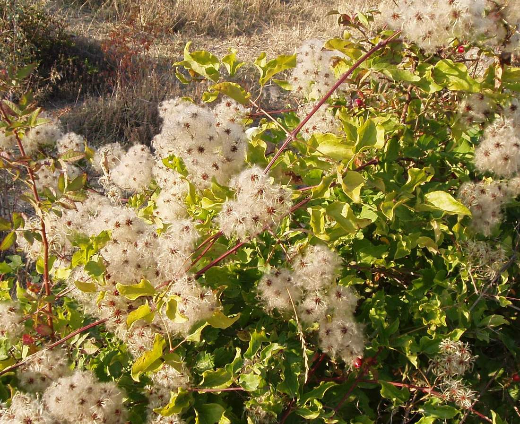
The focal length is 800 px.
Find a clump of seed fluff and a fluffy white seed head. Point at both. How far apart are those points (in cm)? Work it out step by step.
Clump of seed fluff: pixel (317, 300), depth ≈ 73.9 cm
Fluffy white seed head: pixel (202, 140), depth ≈ 74.7 cm
Offset across the image ≈ 18.5 cm
Depth offset = 74.7 - 73.9 = 0.8 cm
Total distance = sqrt(offset across the image^2 + depth offset^2) = sqrt(18.5^2 + 0.8^2) = 18.5 cm
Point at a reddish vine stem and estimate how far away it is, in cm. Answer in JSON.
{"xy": [328, 96], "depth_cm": 73.9}
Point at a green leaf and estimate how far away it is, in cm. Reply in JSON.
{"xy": [446, 203], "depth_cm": 72.0}
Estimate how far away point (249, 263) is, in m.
0.84
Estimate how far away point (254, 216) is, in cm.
68.4
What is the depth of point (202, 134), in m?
0.75
